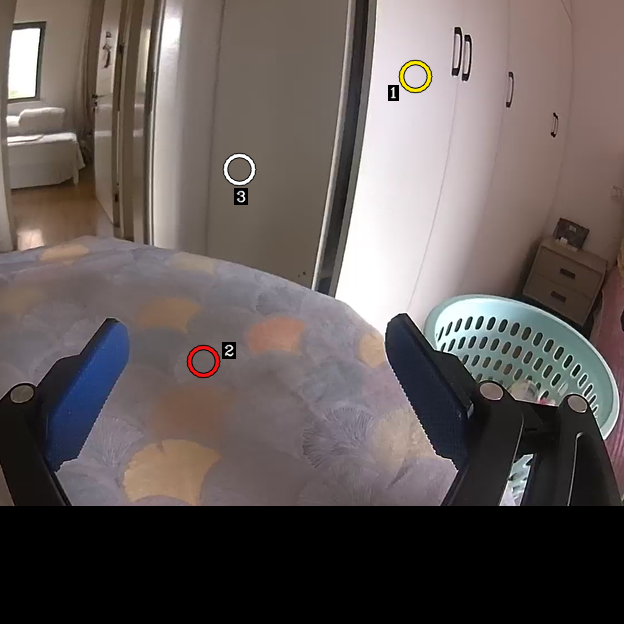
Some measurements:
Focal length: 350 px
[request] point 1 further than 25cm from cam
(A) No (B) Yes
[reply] (B) Yes
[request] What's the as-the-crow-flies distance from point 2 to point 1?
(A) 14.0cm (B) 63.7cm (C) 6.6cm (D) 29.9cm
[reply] (B) 63.7cm
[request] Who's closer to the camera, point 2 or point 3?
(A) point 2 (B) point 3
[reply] (A) point 2
